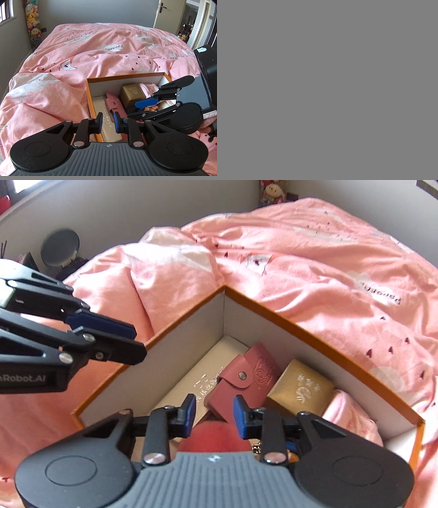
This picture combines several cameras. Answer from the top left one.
If I drew a straight line from point (120, 73) to the flat beige case near (103, 108), how long would it be?
1. 16.8 centimeters
2. 8.9 centimeters
Answer: 1
Are the camera and the flat beige case near (103, 108) separated by more than 10 centimeters?
1. Yes
2. No
Answer: 1
Tell me how far it is between point (64, 57) and the gold box near (132, 92).
1. 19.1 centimeters
2. 39.0 centimeters
Answer: 2
Depth to point (64, 57), please.
1. 78.7 centimeters
2. 47.5 centimeters
Answer: 2
The gold box near (132, 92) is how far from the camera?
1. 260.5 centimeters
2. 30.2 centimeters
3. 61.9 centimeters
4. 127.0 centimeters
Answer: 2
